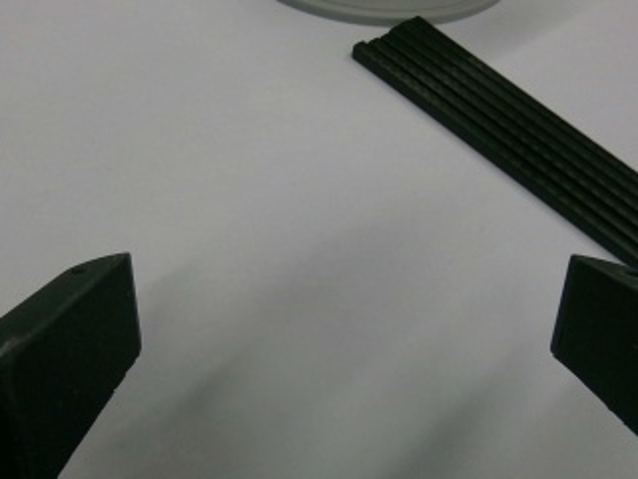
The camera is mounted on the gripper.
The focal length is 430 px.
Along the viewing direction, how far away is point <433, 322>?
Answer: 12.6 centimetres
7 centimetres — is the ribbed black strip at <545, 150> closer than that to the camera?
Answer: no
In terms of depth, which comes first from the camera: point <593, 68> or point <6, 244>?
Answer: point <6, 244>
